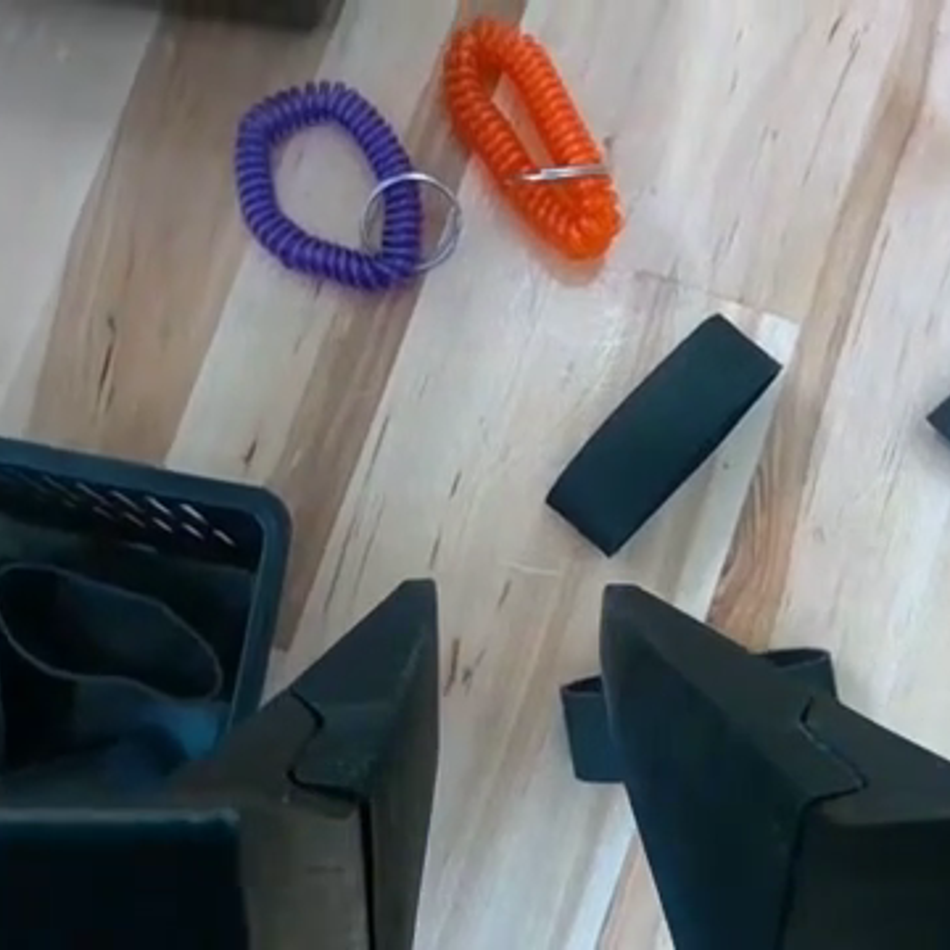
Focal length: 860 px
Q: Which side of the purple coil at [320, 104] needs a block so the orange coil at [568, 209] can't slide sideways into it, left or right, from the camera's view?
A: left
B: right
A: B
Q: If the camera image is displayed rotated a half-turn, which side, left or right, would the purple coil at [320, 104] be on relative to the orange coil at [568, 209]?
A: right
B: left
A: A
